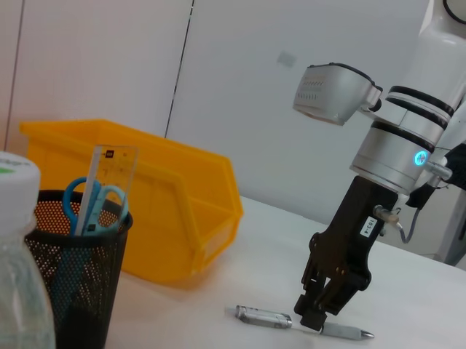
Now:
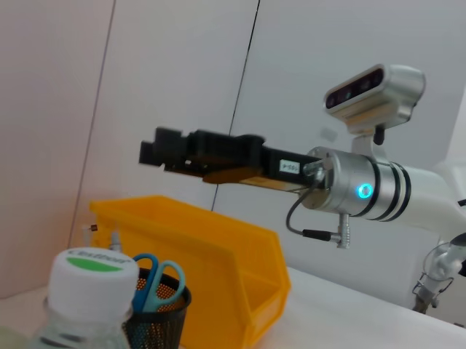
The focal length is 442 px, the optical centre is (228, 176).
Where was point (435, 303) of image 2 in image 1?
[383, 232]
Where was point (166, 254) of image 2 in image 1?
[109, 179]
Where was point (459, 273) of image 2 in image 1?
[407, 203]
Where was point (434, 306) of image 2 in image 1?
[381, 235]
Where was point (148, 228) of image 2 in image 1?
[88, 151]
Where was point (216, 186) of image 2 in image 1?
[168, 114]
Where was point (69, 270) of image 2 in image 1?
out of view
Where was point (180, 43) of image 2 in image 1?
out of view
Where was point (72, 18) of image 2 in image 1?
out of view
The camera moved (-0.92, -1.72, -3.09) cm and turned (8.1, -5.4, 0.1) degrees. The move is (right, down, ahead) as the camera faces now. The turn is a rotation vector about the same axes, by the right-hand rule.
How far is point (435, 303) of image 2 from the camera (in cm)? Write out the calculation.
Match in image 1: (383, 232)
Lens distortion: small
Without the rotation = (383, 232) rotated by (-8.1, 5.4, -0.1) degrees = (437, 300)
Shift in y = 300 - 303 = -3 px, too small to triangulate
Estimated depth ~ 192.1 cm
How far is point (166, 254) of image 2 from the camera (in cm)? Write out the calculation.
Match in image 1: (109, 179)
Lens distortion: small
Without the rotation = (109, 179) rotated by (-8.1, 5.4, -0.1) degrees = (152, 241)
Shift in x = 152 - 166 = -14 px
Pixels from centre = 152 - 228 = -76 px
Depth = (focal length * move right - pixels from centre * move ahead) / shift = (442 * (-0.92) - (-76) * (-3.09)) / (-14) = (-406.64 - 234.84) / (-14) = -641.48 / (-14) = 45.8 cm
